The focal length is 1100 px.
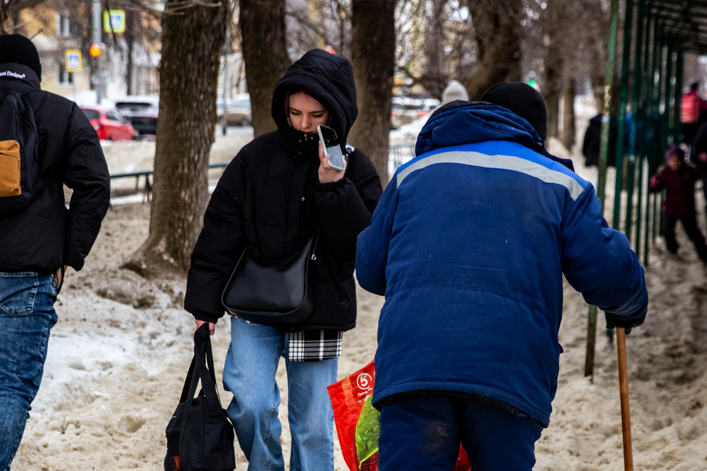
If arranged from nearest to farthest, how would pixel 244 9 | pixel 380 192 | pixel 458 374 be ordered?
pixel 458 374, pixel 380 192, pixel 244 9

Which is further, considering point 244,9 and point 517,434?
point 244,9

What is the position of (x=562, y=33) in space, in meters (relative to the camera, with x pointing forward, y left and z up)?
(22.74, -4.17, 4.04)

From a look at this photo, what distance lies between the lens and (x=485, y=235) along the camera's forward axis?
3.16 m

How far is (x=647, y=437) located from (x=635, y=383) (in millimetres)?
1230

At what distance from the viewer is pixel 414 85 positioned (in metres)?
19.6

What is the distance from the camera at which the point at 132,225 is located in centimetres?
1526

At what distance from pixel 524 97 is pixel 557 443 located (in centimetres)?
293

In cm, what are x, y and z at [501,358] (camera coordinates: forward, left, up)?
(309, -41, -34)

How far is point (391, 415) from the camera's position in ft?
10.6

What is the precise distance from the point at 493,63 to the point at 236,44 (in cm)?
2267

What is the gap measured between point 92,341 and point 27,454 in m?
2.20

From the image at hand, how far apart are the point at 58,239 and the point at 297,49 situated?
18646mm

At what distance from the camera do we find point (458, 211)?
10.5ft

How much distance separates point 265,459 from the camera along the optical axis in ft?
13.5

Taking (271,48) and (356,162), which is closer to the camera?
(356,162)

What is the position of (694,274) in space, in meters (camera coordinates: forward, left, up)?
(11.72, -3.53, -0.42)

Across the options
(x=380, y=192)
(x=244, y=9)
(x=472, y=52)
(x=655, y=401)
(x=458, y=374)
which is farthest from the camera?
(x=472, y=52)

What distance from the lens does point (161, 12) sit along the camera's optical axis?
8.23m

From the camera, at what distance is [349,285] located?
407 cm

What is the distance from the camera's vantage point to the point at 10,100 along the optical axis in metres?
4.12

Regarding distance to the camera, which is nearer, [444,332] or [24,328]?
[444,332]

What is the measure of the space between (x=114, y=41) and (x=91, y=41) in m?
7.90
